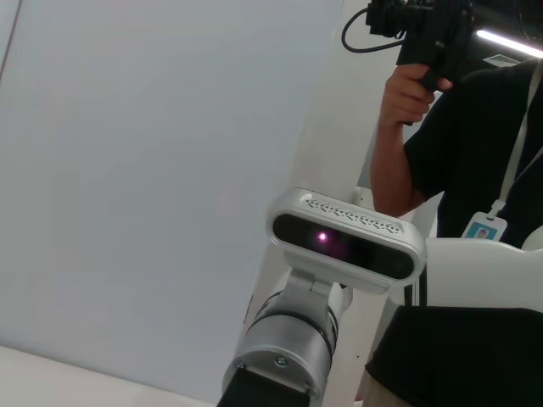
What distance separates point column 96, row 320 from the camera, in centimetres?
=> 67.1 cm
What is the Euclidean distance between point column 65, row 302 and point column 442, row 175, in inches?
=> 20.7 in
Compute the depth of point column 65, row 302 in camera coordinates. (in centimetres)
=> 66.6 cm
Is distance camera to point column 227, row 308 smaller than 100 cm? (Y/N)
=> Y
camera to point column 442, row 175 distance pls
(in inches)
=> 28.0 in
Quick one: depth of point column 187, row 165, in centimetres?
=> 65.7 cm
